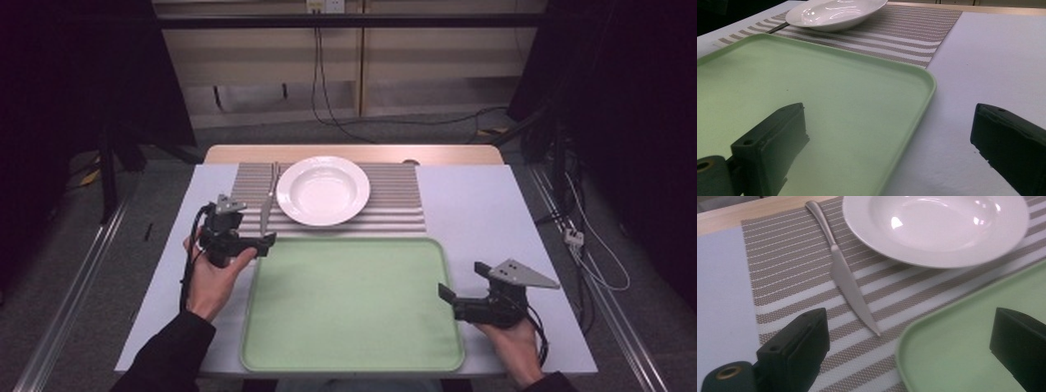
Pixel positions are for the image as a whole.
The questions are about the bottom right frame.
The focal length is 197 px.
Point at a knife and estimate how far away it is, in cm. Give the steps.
Location: (847, 278)
Endpoints: (830, 275), (848, 266)
Size in pixels = sqrt((848 - 830)**2 + (275 - 266)**2) = 20 px
Physical size ~ 2.2 cm
Depth = focal length * physical size / size in pixels = 197 * 2.2 / 20 = 21.7 cm
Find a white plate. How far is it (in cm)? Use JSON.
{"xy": [933, 227], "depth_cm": 24.7}
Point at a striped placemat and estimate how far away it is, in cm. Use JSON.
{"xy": [789, 264], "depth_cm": 22.2}
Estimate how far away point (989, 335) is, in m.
0.171
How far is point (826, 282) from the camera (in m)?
0.208
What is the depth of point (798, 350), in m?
0.067
